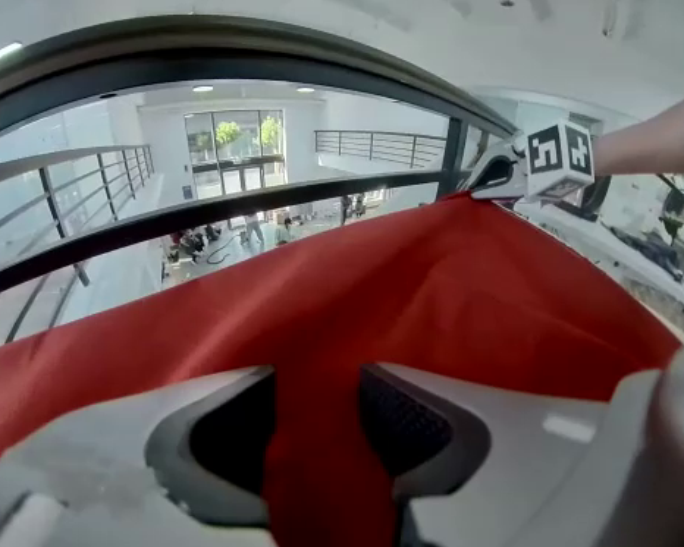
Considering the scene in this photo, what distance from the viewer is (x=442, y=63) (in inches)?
134.36

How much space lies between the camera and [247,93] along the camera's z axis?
4760mm

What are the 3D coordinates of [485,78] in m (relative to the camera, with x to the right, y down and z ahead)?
(2.974, -3.740, 3.083)

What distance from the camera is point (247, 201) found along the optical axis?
0.979 feet

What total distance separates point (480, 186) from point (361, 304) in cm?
33.8

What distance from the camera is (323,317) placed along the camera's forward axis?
132mm

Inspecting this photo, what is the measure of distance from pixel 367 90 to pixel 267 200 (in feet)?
0.774

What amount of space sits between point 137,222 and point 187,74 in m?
0.193

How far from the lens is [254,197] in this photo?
11.81 inches

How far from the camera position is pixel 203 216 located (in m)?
0.266

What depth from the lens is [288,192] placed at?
1.079ft

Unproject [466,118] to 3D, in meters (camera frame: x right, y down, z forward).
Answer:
(0.341, -0.402, 0.475)

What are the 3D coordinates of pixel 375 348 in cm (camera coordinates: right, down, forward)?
(2.0, 4.5, 13.2)

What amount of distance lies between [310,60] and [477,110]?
0.535m

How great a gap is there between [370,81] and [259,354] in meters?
0.381

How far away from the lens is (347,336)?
132 millimetres

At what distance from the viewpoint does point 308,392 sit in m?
0.115
